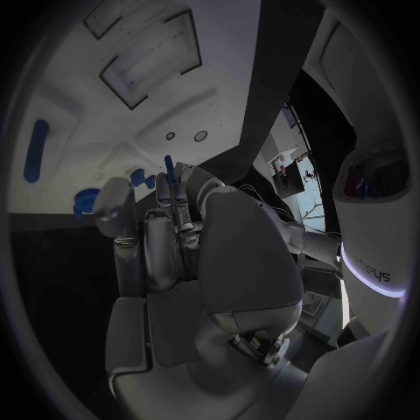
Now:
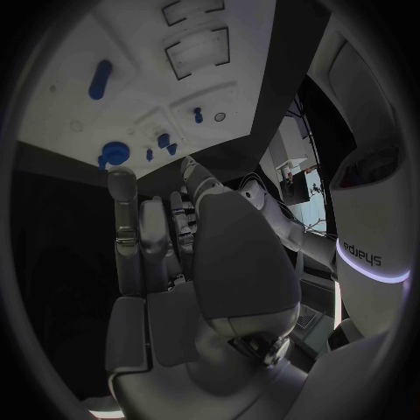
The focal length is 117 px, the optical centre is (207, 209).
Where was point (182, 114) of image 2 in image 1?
[152, 144]
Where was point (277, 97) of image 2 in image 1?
[269, 99]
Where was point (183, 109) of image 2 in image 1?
[152, 139]
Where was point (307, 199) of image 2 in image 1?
[301, 188]
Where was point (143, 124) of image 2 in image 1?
[109, 166]
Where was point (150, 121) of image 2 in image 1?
[116, 161]
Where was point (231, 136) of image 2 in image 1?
[217, 151]
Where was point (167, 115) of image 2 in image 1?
[135, 149]
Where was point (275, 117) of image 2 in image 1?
[266, 121]
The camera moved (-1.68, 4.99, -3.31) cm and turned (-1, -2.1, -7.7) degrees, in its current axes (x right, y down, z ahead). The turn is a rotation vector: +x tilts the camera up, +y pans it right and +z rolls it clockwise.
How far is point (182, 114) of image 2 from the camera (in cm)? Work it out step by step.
Same point in image 1: (152, 144)
Lens distortion: too large to triangulate
Depth ≈ 18.1 cm
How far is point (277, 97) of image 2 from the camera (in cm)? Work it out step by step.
Same point in image 1: (269, 99)
Lens distortion: too large to triangulate
Depth ≈ 17.6 cm
